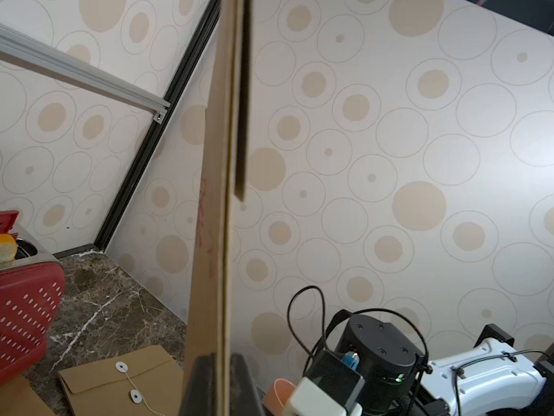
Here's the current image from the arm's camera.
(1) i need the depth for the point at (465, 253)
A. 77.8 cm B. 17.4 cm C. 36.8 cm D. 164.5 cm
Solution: A. 77.8 cm
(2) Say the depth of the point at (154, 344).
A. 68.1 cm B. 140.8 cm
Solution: A. 68.1 cm
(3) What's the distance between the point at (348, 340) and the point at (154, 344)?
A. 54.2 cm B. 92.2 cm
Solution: A. 54.2 cm
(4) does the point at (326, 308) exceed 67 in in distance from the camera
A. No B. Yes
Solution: A. No
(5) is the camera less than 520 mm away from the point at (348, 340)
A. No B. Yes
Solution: B. Yes
